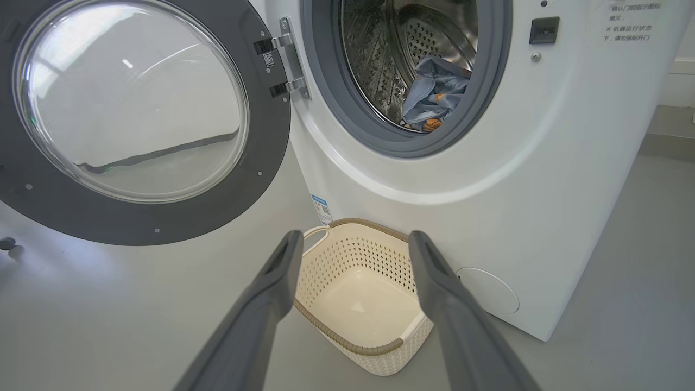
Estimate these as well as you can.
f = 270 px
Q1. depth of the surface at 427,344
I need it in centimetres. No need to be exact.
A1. 44

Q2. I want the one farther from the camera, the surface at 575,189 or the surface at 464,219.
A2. surface at 464,219

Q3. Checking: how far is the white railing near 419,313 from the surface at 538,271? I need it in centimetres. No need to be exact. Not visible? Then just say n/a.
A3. n/a

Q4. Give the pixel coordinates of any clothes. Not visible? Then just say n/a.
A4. 434,92

